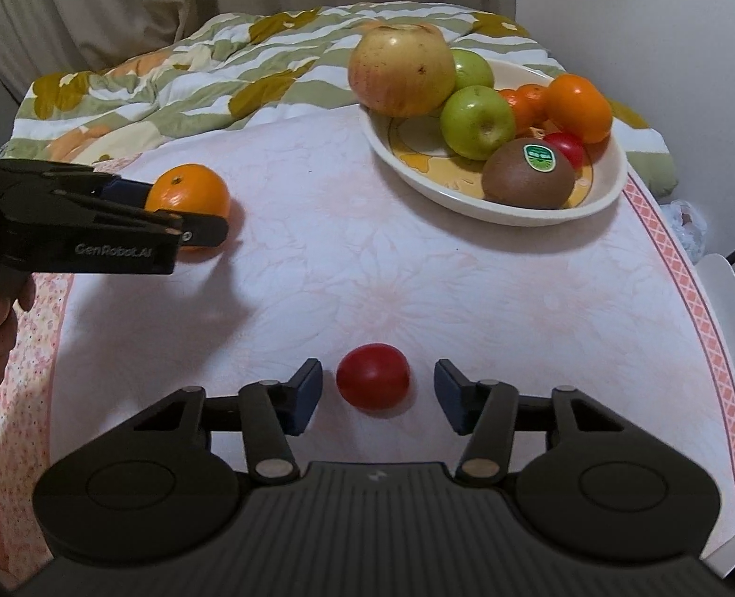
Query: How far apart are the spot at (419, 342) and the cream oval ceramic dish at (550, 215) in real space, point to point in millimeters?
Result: about 100 mm
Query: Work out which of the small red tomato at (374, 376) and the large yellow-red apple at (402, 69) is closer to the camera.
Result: the small red tomato
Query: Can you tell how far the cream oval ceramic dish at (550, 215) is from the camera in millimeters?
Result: about 169 mm
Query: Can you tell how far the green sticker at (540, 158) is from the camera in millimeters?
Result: about 171 mm
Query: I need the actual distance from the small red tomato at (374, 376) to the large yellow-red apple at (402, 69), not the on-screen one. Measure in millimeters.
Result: about 174 mm
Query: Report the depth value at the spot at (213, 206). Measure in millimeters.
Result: about 193 mm
